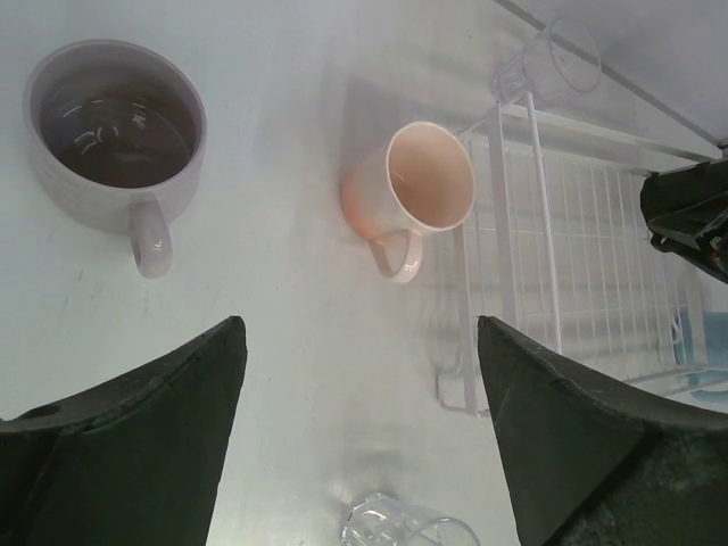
What distance is the spot at (617, 415) from the camera at?
[A] 148 mm
[B] 68 mm
B
Guess how far the spot at (530, 386) is from the lens.
[A] 396 mm
[B] 102 mm
[C] 52 mm
[D] 201 mm
B
Report the point-to-point distance between the spot at (156, 422) and the spot at (530, 386).
[A] 81 mm
[B] 135 mm
A
Next: depth of the spot at (688, 193) minus depth of the spot at (241, 71).
[A] 133 mm
[B] 93 mm
A
Identify whichever of the spot at (156, 422) and the spot at (523, 187) lies farther from the camera.
[A] the spot at (523, 187)
[B] the spot at (156, 422)
A
For the log: distance between the spot at (688, 193) and the spot at (523, 187)?
[A] 111 mm
[B] 187 mm
[C] 317 mm
[D] 535 mm
B
Could you estimate how far the spot at (526, 163) is from the camera?
[A] 1043 mm
[B] 529 mm
B
